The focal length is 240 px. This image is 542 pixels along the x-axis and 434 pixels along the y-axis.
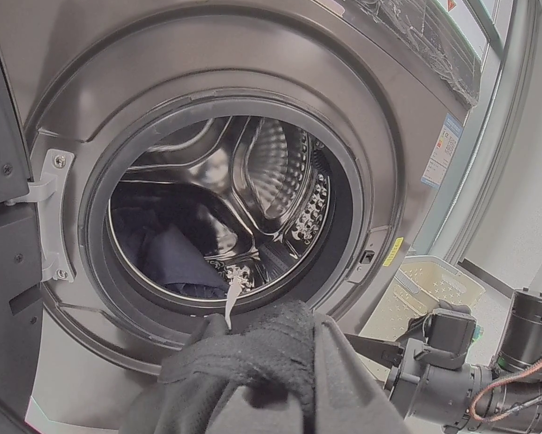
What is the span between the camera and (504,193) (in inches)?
61.85

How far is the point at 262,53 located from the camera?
180mm

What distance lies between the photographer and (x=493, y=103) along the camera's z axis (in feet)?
4.302

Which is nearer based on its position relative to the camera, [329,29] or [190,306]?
[329,29]

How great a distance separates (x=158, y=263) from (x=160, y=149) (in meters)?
0.212

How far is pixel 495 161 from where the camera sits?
141.5 cm

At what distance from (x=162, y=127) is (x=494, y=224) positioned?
256.3 centimetres

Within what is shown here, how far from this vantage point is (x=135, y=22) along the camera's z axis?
133 mm

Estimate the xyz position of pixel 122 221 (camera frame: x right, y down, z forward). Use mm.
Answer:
(-303, 14, 466)

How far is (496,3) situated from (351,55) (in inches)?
101.89

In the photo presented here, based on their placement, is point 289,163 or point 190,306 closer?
point 190,306

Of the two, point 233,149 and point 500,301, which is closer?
point 233,149

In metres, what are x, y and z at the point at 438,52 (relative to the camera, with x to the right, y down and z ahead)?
(0.199, -0.196, 0.210)

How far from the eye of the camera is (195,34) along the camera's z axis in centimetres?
15.5

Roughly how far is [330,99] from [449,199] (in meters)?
1.975

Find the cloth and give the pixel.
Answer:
(248,367)

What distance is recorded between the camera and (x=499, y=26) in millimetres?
1098

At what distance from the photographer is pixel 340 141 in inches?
9.40
